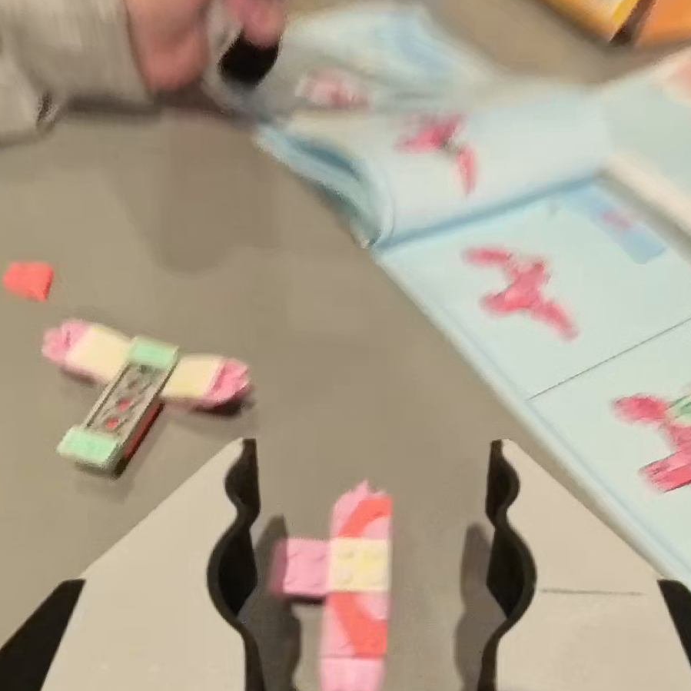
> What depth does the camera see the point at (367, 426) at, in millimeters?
217 mm
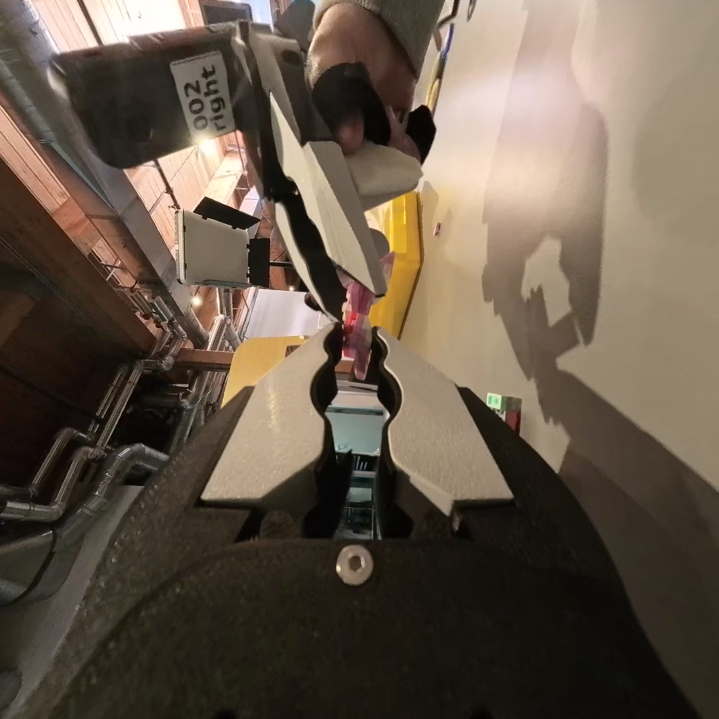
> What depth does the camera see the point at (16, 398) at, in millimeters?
2414 mm
